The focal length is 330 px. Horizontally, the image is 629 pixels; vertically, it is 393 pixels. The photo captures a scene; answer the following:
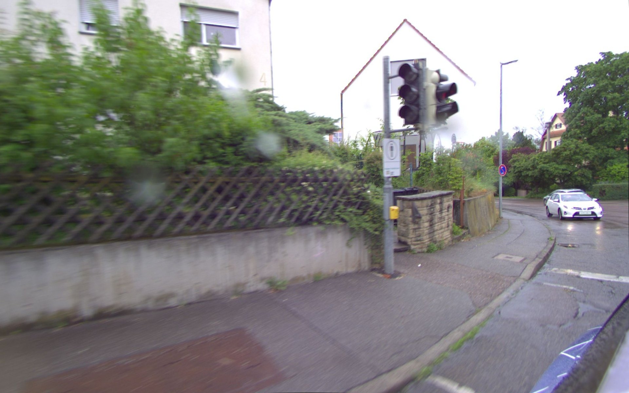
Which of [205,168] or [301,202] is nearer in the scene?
[205,168]

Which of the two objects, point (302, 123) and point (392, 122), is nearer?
point (392, 122)

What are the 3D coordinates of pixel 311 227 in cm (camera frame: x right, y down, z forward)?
(1, 49, 476)

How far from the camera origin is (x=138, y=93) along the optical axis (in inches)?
135

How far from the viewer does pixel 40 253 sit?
3.00m

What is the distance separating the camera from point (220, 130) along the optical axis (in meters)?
4.72

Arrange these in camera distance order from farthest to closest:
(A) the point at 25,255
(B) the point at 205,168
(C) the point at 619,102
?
(C) the point at 619,102
(B) the point at 205,168
(A) the point at 25,255

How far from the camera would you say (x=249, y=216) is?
4.71 m

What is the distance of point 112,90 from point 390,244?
5.91 m

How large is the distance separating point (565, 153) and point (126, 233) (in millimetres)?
43049

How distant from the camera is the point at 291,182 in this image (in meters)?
4.54

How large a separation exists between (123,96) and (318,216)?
9.42 feet

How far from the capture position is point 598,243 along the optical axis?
31.8 feet

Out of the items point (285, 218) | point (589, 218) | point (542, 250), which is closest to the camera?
point (285, 218)

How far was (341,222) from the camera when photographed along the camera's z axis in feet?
17.0

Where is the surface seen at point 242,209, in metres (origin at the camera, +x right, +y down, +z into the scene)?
(-0.86, 0.20, 4.12)

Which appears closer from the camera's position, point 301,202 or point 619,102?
point 301,202

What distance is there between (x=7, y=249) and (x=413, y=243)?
6.64 metres

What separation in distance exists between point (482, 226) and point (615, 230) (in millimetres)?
6443

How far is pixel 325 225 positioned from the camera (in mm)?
4908

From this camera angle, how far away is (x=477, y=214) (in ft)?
34.8

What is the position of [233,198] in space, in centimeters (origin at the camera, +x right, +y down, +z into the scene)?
(-97, 7, 410)

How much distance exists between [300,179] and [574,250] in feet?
28.0
